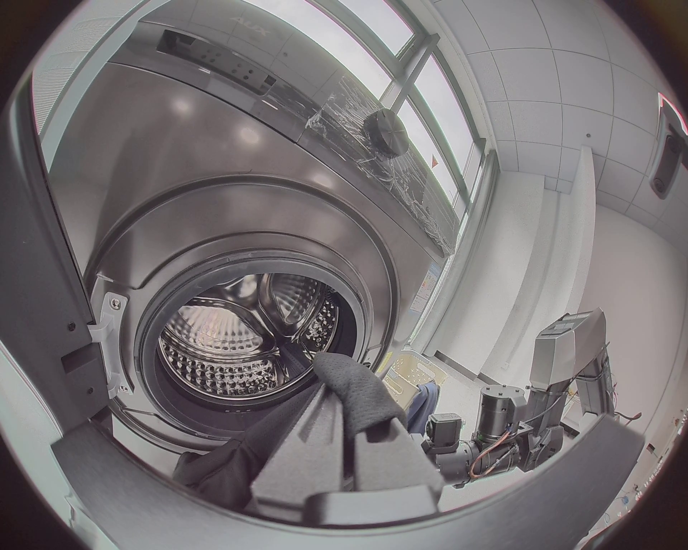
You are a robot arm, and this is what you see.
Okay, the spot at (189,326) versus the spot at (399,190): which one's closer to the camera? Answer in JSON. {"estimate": "spot at (399,190)"}
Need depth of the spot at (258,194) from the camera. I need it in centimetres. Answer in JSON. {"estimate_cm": 15.1}
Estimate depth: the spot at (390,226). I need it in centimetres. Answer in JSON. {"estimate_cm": 24.6}
